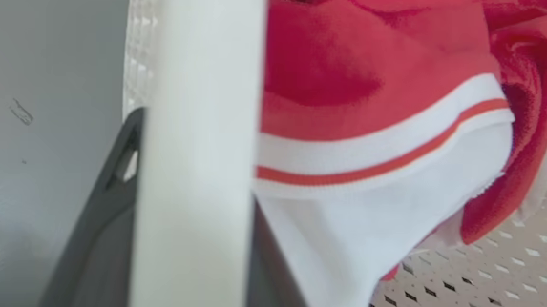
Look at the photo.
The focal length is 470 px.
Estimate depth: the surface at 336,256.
around 13.0 cm
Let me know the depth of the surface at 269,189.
around 11.9 cm
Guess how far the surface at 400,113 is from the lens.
around 11.9 cm
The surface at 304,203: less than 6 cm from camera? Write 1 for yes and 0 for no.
0
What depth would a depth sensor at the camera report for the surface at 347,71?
around 11.5 cm
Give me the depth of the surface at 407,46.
around 12.3 cm
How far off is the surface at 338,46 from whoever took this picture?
around 11.4 cm
